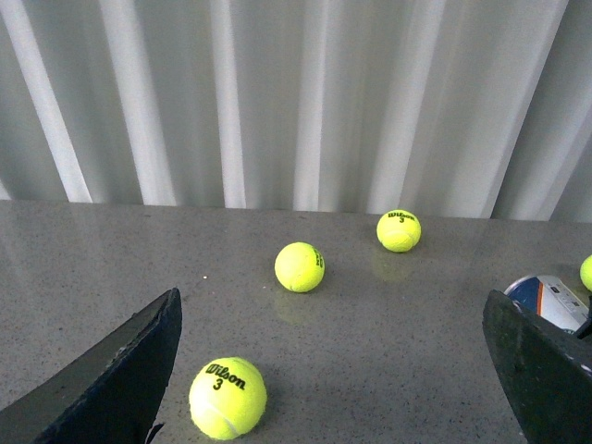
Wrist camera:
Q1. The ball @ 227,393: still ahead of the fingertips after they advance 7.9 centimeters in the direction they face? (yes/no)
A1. yes

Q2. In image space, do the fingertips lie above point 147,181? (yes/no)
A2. no

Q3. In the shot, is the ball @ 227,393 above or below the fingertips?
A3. below

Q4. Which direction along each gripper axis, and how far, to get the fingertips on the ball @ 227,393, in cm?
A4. left by 6.5, down by 20.2, forward by 11.7

